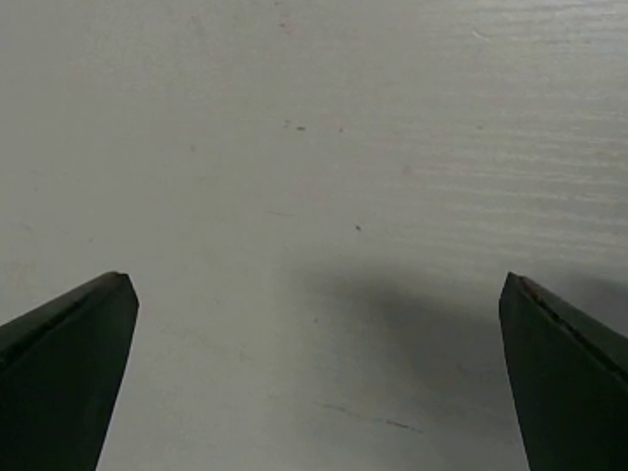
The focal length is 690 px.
Q1. how far is the surface at (103, 220) from the surface at (273, 218) in real life
A1. Approx. 0.079 meters.

Q2. What's the depth to the surface at (157, 23)?
A2. Approx. 0.229 meters.

Q3. In the actual world, the surface at (409, 42) is how far from the surface at (450, 171)?
A3. Approx. 0.037 meters.

Q4. Tell me if the surface at (409, 42) is beyond 0.4 meters from the camera. Return a boolean.
A4. False

Q5. How far away from the viewer does the surface at (499, 105) sit?
A5. Approx. 0.175 meters.

